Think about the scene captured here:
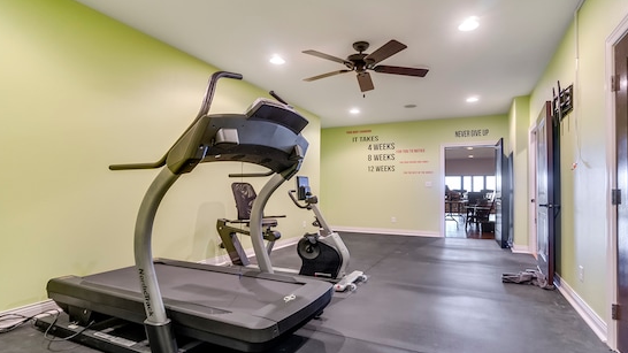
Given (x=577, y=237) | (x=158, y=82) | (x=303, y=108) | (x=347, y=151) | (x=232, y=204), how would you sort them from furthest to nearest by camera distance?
(x=347, y=151) → (x=303, y=108) → (x=232, y=204) → (x=158, y=82) → (x=577, y=237)

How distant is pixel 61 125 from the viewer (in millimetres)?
2724

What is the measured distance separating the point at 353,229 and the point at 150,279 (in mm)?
5935

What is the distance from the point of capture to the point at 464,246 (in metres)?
5.38

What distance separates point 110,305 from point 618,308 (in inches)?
131

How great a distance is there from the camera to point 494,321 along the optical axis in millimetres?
2250

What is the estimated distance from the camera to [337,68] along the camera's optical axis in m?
4.16

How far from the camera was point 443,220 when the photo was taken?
21.3 feet

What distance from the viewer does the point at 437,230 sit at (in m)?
6.51

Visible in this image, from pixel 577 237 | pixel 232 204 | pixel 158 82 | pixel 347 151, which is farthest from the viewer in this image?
pixel 347 151

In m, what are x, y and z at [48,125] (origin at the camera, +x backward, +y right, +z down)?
(-2.65, -2.16, -0.41)

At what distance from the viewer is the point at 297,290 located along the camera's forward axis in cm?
224

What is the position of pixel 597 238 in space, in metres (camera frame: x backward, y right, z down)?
(-2.05, 2.08, 0.45)

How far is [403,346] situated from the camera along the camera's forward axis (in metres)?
1.91

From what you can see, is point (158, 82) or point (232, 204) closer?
point (158, 82)

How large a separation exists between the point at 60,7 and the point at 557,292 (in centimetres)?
527

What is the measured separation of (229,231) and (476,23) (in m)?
3.48

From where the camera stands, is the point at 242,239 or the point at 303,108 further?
the point at 303,108

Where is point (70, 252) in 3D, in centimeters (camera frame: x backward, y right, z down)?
(-273, -208, 66)

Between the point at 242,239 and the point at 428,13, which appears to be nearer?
the point at 428,13

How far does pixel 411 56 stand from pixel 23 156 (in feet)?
12.6

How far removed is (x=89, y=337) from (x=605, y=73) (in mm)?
3906

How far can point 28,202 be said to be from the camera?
2511mm
